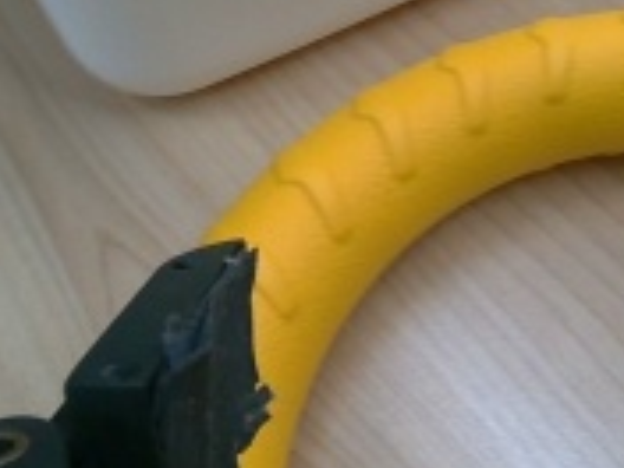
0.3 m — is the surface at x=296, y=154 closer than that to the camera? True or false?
true
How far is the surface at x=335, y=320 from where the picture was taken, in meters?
about 0.184 m
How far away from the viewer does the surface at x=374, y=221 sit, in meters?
about 0.188 m
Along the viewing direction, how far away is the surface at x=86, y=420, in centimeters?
about 7.1 cm
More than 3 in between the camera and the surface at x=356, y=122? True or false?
true
